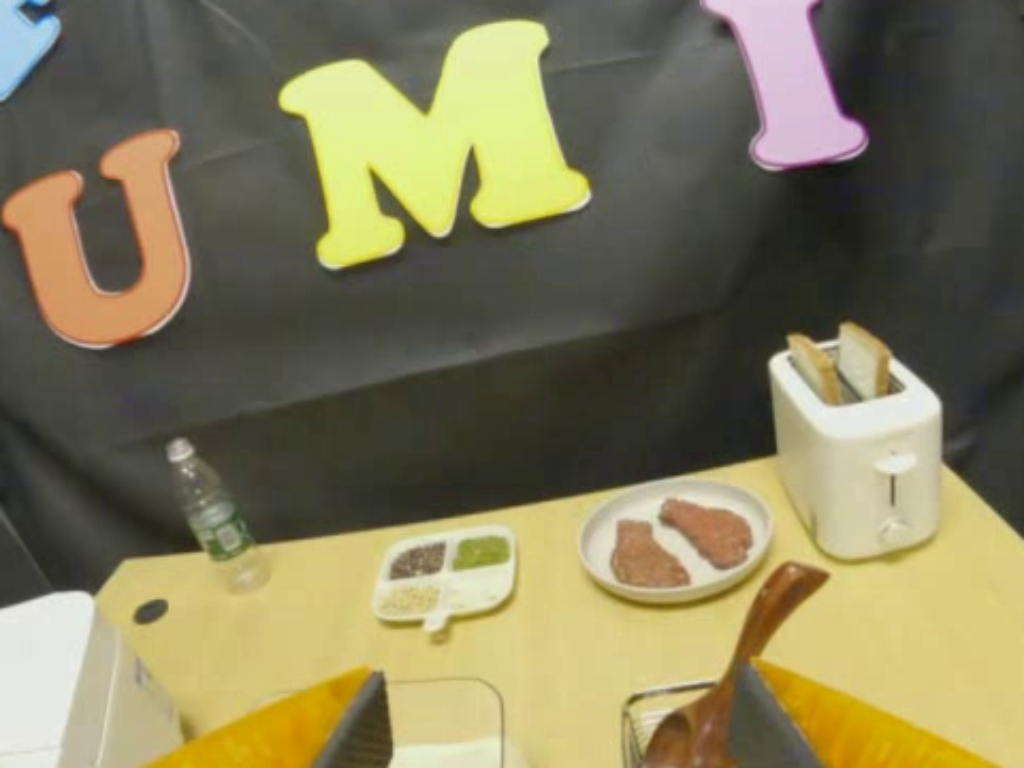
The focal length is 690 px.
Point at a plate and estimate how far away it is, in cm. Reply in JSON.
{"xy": [634, 504], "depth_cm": 76.5}
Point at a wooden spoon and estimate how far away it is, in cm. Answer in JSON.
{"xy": [690, 745], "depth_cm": 36.8}
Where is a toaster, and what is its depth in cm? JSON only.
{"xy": [860, 451], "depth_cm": 54.9}
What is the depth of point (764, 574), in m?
0.622
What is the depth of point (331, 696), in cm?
12.6
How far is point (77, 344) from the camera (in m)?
0.825
